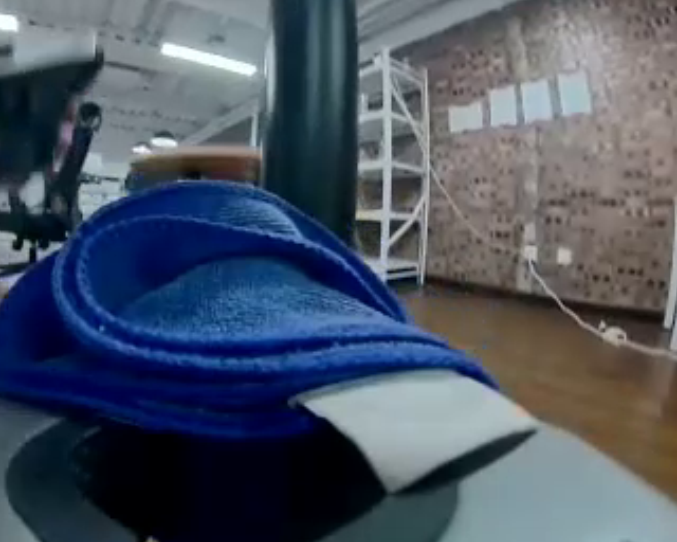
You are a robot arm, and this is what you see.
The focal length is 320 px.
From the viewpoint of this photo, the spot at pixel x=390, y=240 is 2.48 metres away.
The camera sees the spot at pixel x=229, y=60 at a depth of 2.87 metres.
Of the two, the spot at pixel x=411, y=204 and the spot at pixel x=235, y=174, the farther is the spot at pixel x=411, y=204.
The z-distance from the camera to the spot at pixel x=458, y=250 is 2.54 metres.
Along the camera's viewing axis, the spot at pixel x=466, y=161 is 2.41 metres out.
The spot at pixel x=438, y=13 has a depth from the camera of 2.29 metres.
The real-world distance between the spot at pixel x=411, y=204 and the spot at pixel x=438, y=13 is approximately 1.69 metres.
